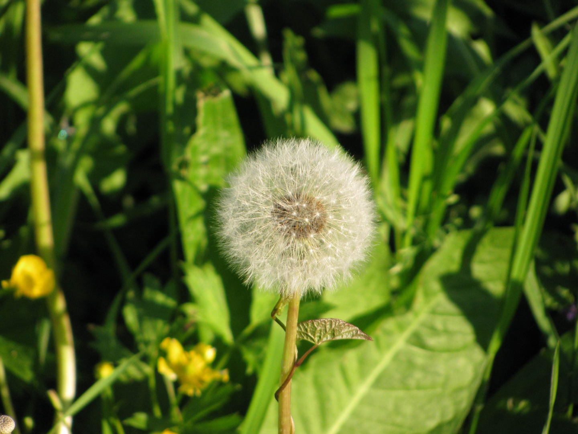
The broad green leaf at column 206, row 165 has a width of 2.1 cm.
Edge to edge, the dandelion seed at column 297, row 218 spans 4.2 cm.
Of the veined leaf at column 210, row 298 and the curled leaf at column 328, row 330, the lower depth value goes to the curled leaf.
